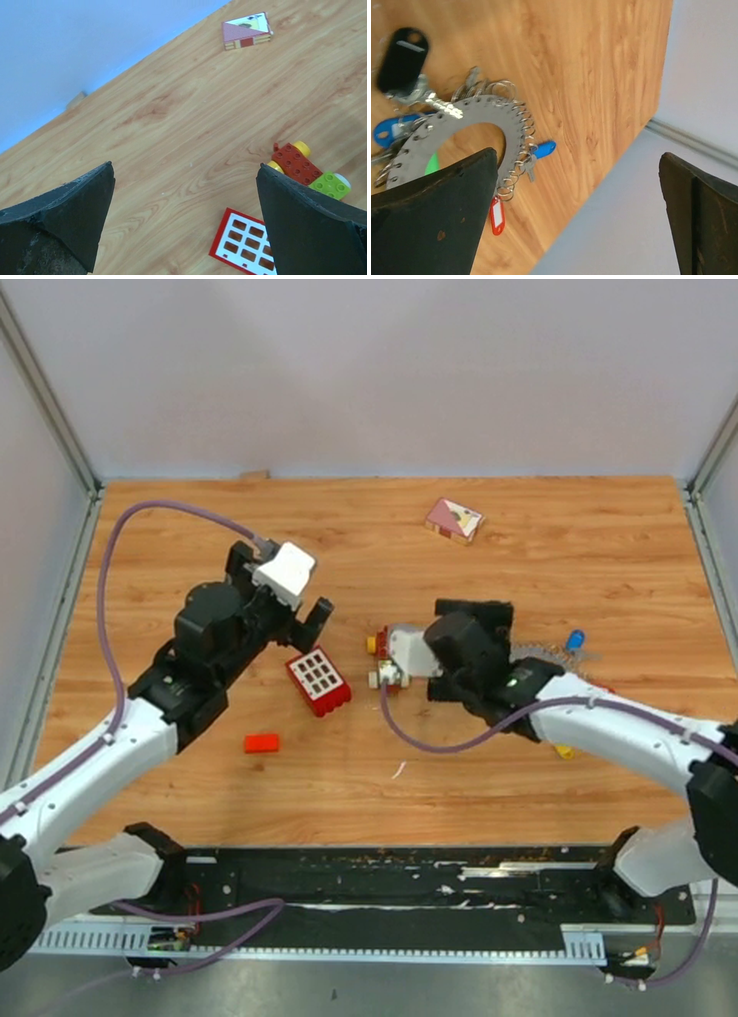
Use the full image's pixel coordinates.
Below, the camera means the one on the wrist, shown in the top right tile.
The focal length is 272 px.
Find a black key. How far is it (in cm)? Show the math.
Position in the image: (401, 57)
Edges: (391, 92), (415, 28)
Apparent size = sqrt((415 - 391)**2 + (92 - 28)**2) = 68 px
Actual size ~ 4.5 cm
Distance from the camera = focal length * actual size / apparent size = 272 * 4.5 / 68 = 18.0 cm
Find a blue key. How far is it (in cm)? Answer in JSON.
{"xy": [541, 150], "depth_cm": 34.7}
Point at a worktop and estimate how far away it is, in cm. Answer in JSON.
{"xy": [576, 35], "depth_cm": 31.8}
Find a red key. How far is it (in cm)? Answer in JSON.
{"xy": [495, 215], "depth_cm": 31.9}
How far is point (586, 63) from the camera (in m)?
0.359
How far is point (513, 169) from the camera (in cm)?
32.2
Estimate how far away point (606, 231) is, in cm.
58.3
